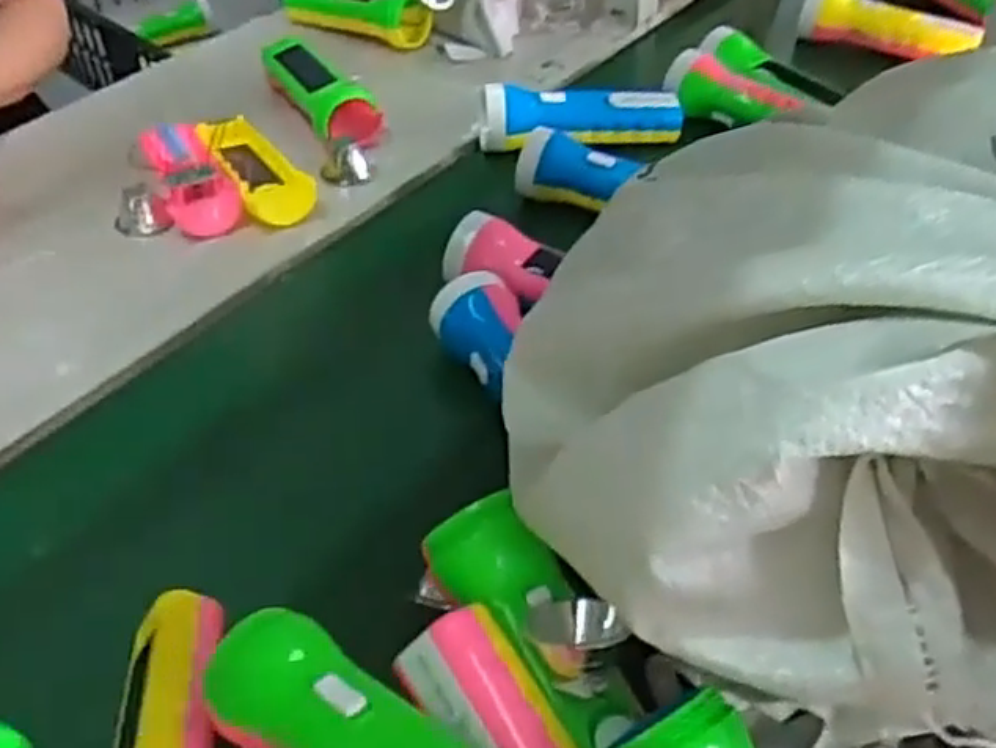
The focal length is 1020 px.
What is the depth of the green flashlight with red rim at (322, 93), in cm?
84.5
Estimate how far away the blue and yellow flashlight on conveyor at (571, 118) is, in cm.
81.1
